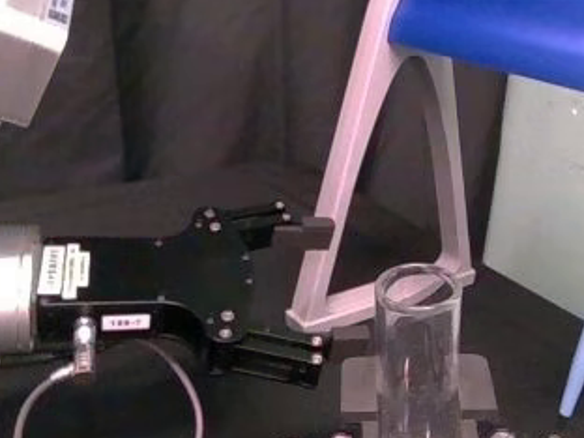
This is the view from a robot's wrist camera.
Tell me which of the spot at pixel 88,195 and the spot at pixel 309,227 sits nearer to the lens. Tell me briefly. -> The closer one is the spot at pixel 309,227.
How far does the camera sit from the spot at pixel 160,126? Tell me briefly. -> Its depth is about 32.5 inches.
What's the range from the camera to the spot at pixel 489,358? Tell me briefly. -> It's 20.0 inches away.
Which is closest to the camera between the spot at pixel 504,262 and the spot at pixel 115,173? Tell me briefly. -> The spot at pixel 115,173 is closer to the camera.
